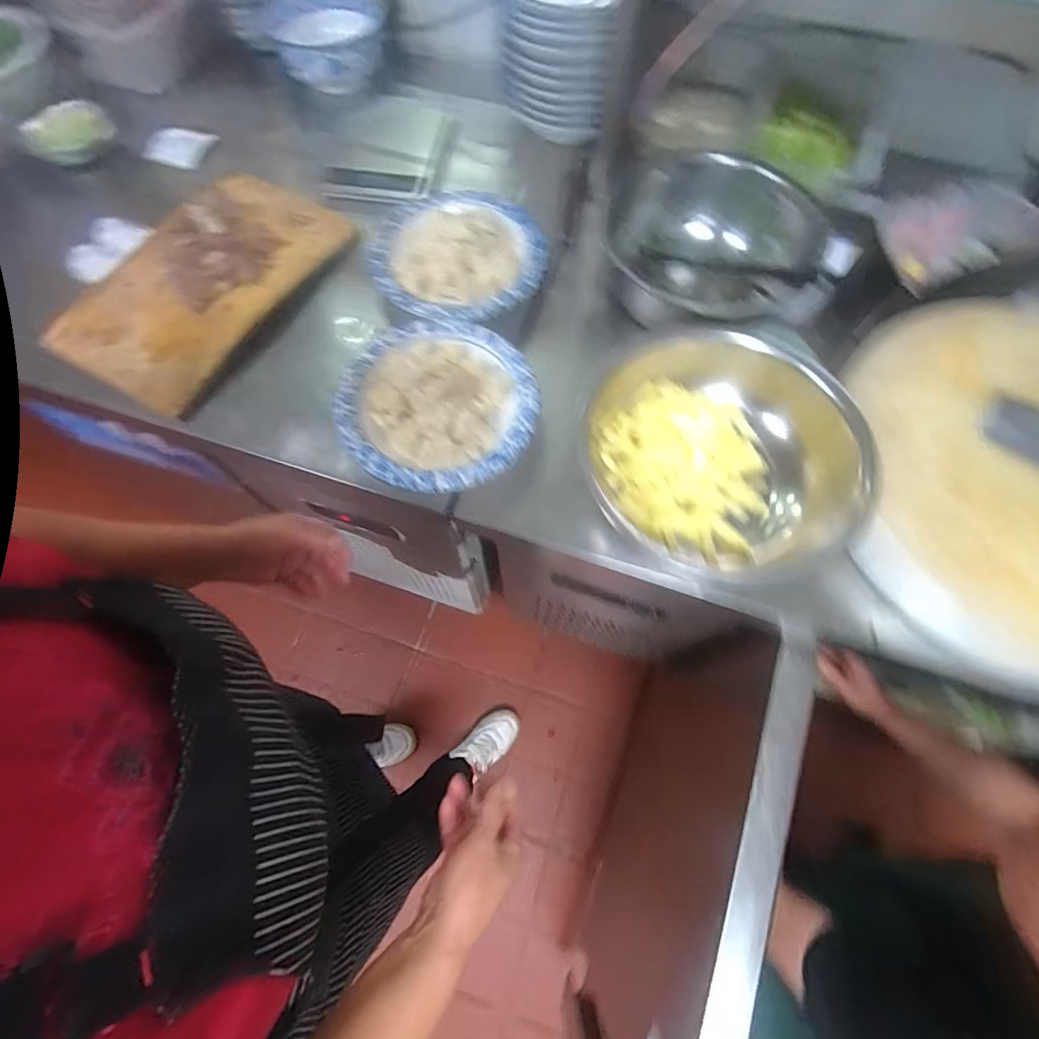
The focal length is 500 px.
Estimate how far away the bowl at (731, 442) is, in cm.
51.0
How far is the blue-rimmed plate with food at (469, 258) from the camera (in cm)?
62.0
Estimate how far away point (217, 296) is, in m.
0.61
